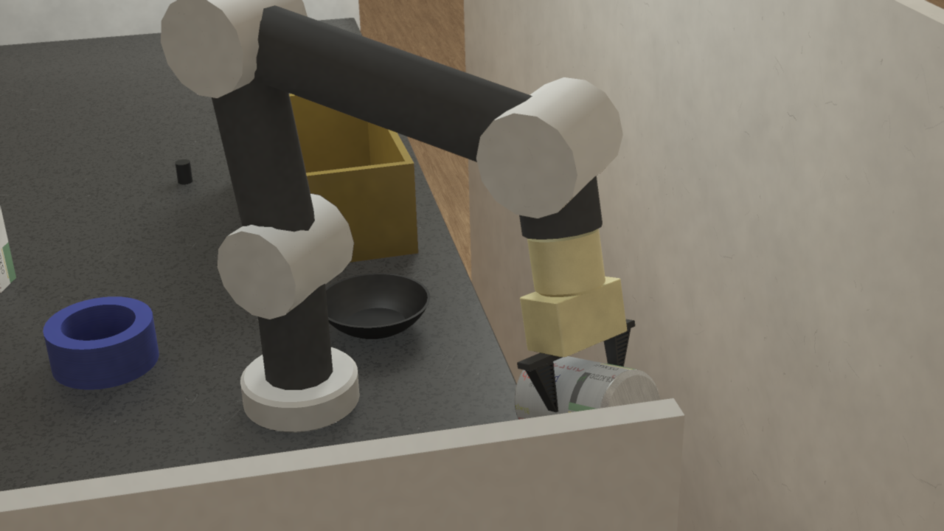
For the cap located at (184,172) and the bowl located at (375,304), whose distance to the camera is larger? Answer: the cap
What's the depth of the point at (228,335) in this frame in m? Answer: about 1.33 meters
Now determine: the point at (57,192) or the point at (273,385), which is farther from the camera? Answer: the point at (57,192)
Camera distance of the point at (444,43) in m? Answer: about 5.12 meters
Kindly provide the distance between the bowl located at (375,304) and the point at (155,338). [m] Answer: about 0.25 meters
